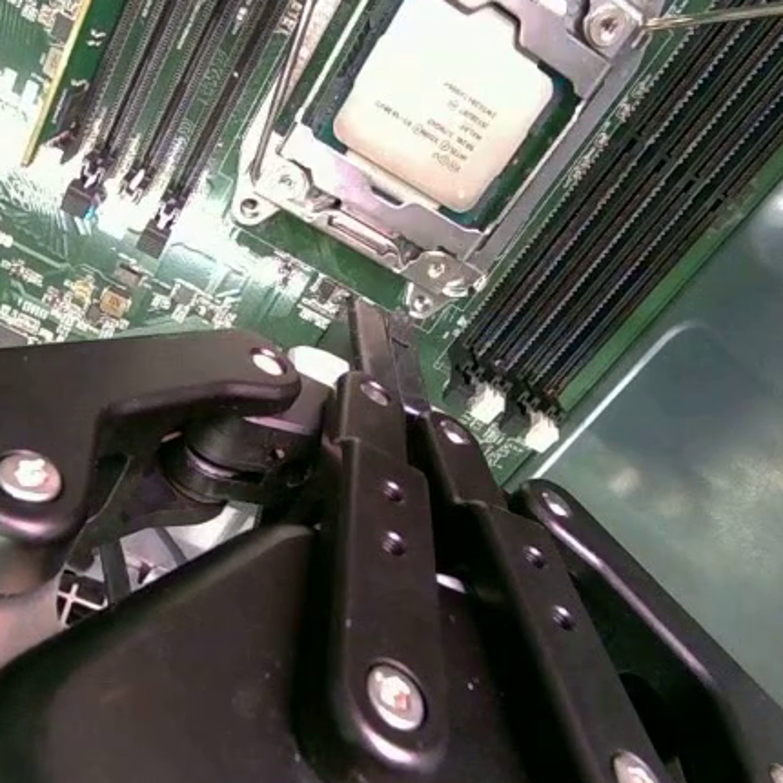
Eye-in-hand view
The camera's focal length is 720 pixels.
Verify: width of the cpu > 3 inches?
no
